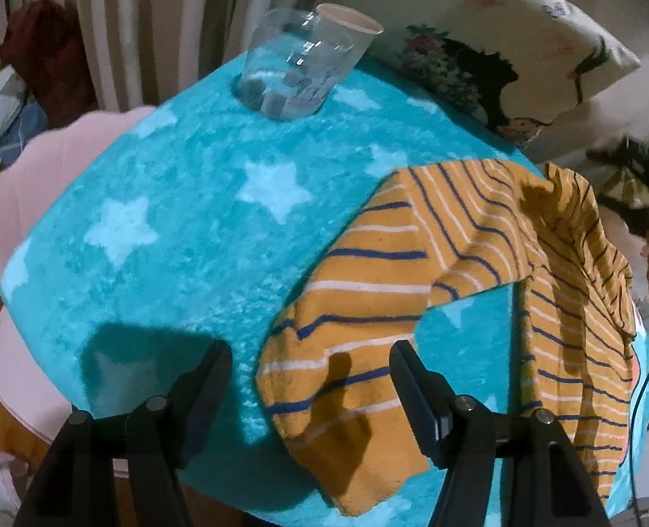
lens-to-mustard striped knit garment at (409, 283) distance - 0.16 m
distance from the mustard striped knit garment at (409, 283) to the teal star-patterned plush blanket at (181, 244) - 0.14 m
viewer distance to the teal star-patterned plush blanket at (181, 244) - 0.17 m
measured depth of pixel (493, 274) - 0.19 m
